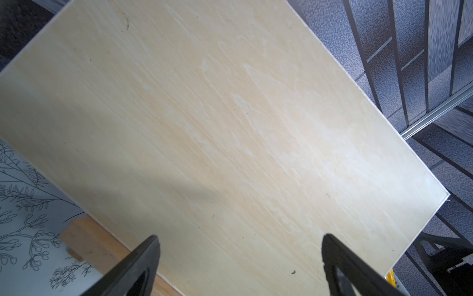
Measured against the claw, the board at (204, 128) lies left.
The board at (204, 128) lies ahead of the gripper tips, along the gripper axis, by 95 mm.
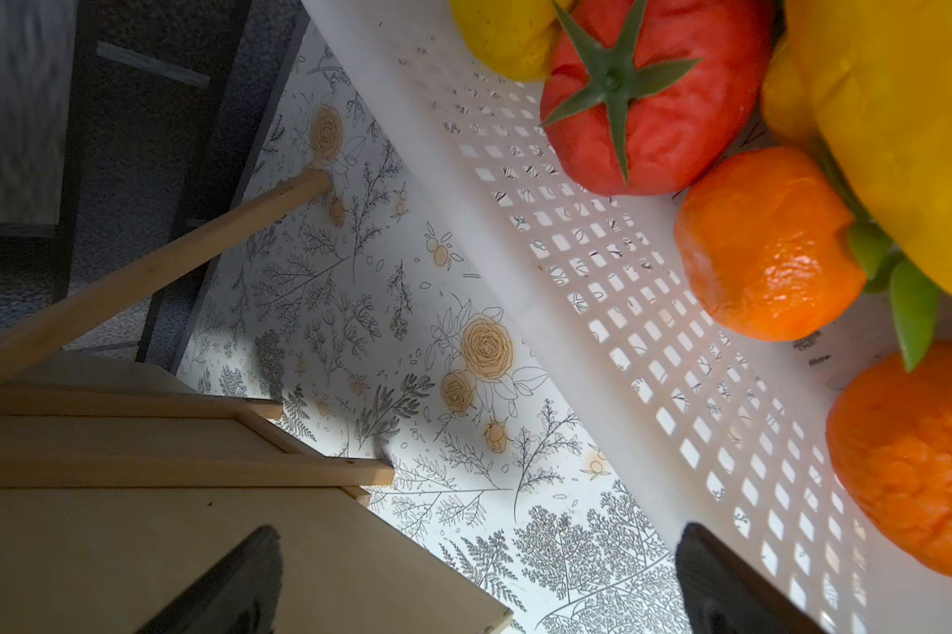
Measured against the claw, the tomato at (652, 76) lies right.
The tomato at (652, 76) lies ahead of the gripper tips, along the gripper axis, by 76 mm.
